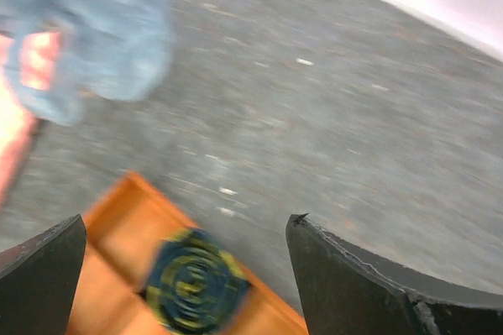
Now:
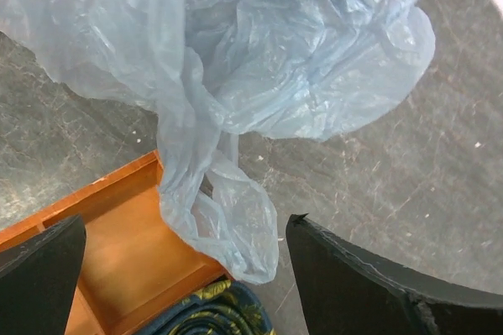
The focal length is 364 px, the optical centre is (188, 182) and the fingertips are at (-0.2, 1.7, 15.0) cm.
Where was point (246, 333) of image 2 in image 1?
[218, 262]
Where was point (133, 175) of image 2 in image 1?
[125, 193]
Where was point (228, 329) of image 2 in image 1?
[208, 265]
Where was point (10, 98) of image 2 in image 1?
[49, 177]
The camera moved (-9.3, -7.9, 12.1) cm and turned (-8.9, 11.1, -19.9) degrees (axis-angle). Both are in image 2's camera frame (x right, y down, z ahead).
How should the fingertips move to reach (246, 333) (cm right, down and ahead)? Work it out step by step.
In image 1: (218, 262)
Lens distortion: small
Corrected for the turn = (218, 262) rotated by (8.9, -11.1, 19.9) degrees = (130, 199)
Shift in y = 199 - 333 = -134 px
Pixels from centre = 199 - 182 = 17 px
Depth = (focal length * move down - pixels from centre * move ahead) / shift = (364 * (-7.9) - 17 * 12.1) / (-134) = (-2875.6 - 205.7) / (-134) = -3081.3 / (-134) = 23.0 cm
Right of the camera = (x - centre x) * depth / focal length = (246 - 188) * 23.0 / 364 = 3.7 cm
Down from the camera = (y - centre y) * depth / focal length = (333 - 182) * 23.0 / 364 = 9.5 cm
From the fingertips = (right, down, depth) - fingertips = (3.7, 9.5, 23.0) - (-0.2, 1.7, 15.0) = (3.9, 7.8, 8.0) cm
Between the fingers? no
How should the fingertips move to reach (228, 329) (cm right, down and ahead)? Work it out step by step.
In image 1: (208, 265)
Lens distortion: small
Corrected for the turn = (208, 265) rotated by (8.9, -11.1, 19.9) degrees = (119, 198)
Shift in y = 198 - 329 = -131 px
Pixels from centre = 198 - 182 = 16 px
Depth = (focal length * move down - pixels from centre * move ahead) / shift = (364 * (-7.9) - 16 * 12.1) / (-131) = (-2875.6 - 193.6) / (-131) = -3069.2 / (-131) = 23.4 cm
Right of the camera = (x - centre x) * depth / focal length = (228 - 188) * 23.4 / 364 = 2.6 cm
Down from the camera = (y - centre y) * depth / focal length = (329 - 182) * 23.4 / 364 = 9.4 cm
From the fingertips = (right, down, depth) - fingertips = (2.6, 9.4, 23.4) - (-0.2, 1.7, 15.0) = (2.8, 7.7, 8.4) cm
Between the fingers? no
